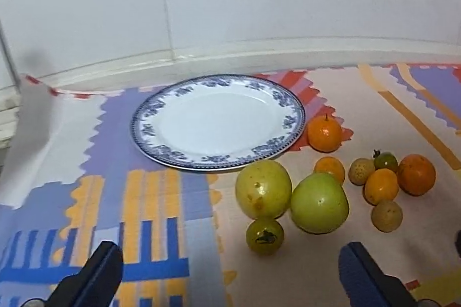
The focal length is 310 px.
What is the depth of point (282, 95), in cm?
41.2
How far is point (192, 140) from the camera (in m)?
0.357
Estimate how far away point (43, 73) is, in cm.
42.8
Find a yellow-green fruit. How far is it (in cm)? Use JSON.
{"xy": [263, 189], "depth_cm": 23.7}
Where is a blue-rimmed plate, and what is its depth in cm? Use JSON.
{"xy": [210, 123], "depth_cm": 38.2}
